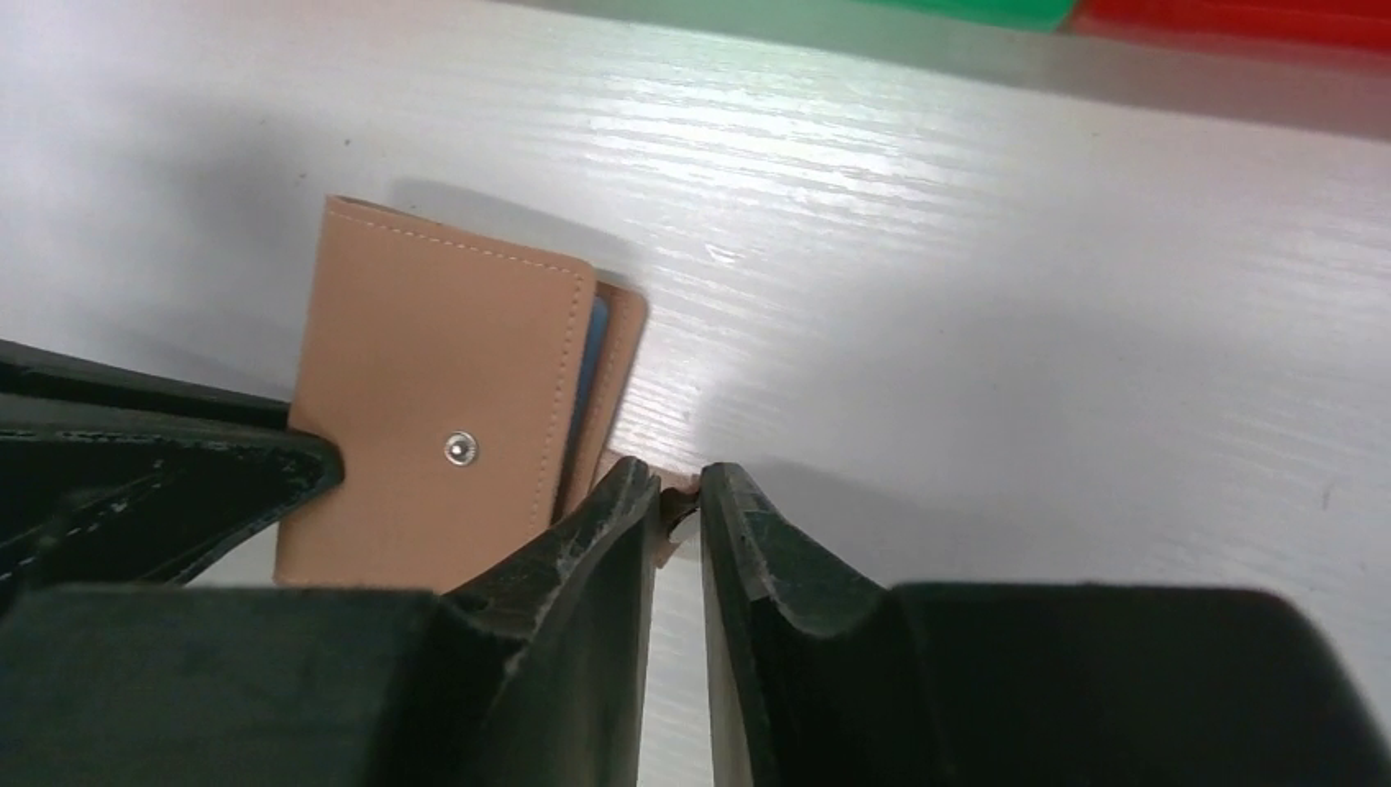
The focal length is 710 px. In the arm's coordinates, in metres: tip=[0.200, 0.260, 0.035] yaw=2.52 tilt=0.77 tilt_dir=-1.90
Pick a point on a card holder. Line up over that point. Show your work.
Card holder: at (442, 353)
Spot straight below the gripper: (709, 449)
Error right in the picture ≈ -0.061 m
Error up in the picture ≈ 0.024 m
Picture right, in the arm's axes = (cos(yaw), sin(yaw)) = (cos(2.52), sin(2.52)) = (-0.813, 0.582)
Picture up, in the arm's axes = (-sin(yaw), cos(yaw)) = (-0.582, -0.813)
Move = error right × picture right + error up × picture up = -0.061 × (-0.813, 0.582) + 0.024 × (-0.582, -0.813) = (0.036, -0.055) m
New position = tip + move = (0.200, 0.260) + (0.036, -0.055) = (0.236, 0.205) m
Distance to move = √(0.036² + (-0.055)²) = 0.066 m
Lined up before the move (within 0.02 m)? 0.066 ≥ 0.02, so no
